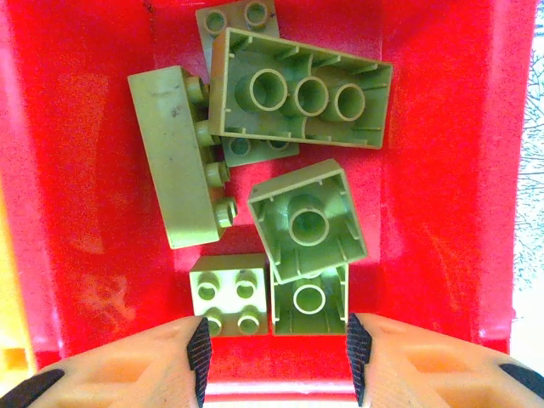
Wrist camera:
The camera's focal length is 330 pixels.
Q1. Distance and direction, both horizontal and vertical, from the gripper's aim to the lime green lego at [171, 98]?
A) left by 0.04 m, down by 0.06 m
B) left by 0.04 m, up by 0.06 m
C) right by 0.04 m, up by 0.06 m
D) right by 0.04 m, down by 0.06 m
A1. B) left by 0.04 m, up by 0.06 m

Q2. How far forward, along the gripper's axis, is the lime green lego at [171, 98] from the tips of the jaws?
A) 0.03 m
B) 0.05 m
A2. B) 0.05 m

